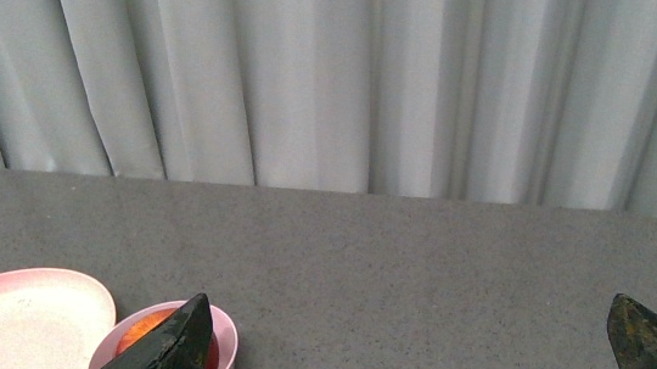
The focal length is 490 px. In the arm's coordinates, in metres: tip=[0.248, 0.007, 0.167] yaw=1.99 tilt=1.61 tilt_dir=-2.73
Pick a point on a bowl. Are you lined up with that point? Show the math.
Bowl: pixel (225, 362)
Going straight down, the gripper lands: below the picture
Gap right in the picture ≈ -0.129 m
Gap up in the picture ≈ 0.224 m
Picture right, in the arm's axes = (cos(yaw), sin(yaw)) = (cos(1.99), sin(1.99)) = (-0.407, 0.913)
Picture up, in the arm's axes = (-sin(yaw), cos(yaw)) = (-0.913, -0.407)
Move = gap right · picture right + gap up · picture up = -0.129 · (-0.407, 0.913) + 0.224 · (-0.913, -0.407) = (-0.152, -0.209) m
Target = tip + move = (0.248, 0.007) + (-0.152, -0.209) = (0.096, -0.202) m
Distance to move = √((-0.152)² + (-0.209)²) = 0.258 m
Lined up (within 0.02 m)? 0.258 ≥ 0.02, so no
